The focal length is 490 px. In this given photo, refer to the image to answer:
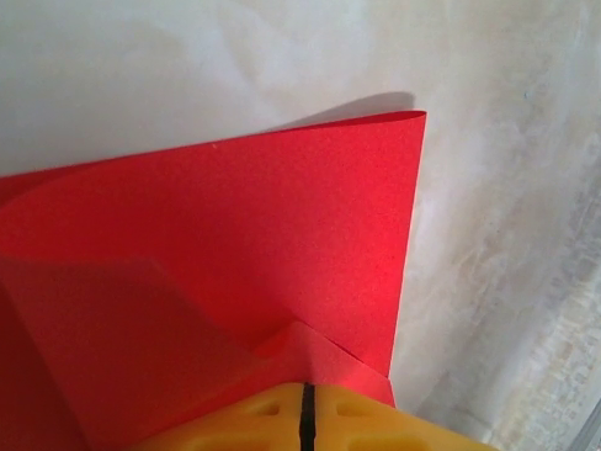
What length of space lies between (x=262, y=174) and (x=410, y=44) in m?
0.040

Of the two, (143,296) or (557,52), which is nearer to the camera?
(143,296)

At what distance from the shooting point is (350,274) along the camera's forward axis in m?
0.091

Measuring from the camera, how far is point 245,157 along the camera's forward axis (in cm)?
6.5

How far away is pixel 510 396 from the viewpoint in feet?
0.707

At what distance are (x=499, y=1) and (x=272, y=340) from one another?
0.086 m

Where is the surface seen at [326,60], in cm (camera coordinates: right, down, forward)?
(0.4, -2.5, 7.3)

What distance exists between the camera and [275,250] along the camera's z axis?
0.245 feet

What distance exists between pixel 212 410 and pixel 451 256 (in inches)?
2.95

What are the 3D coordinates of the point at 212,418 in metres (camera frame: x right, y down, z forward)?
(-0.014, 0.030, 0.075)

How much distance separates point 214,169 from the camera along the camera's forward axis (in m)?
0.062

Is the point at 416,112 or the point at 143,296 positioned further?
the point at 416,112

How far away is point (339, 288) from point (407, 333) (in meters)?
0.039

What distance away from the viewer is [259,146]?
2.61 inches

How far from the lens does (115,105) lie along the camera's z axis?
0.052 m

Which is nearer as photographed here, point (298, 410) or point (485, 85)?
point (298, 410)

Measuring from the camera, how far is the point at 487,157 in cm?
12.3

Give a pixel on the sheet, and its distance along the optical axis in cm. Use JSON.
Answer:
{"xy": [225, 239], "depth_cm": 6.7}
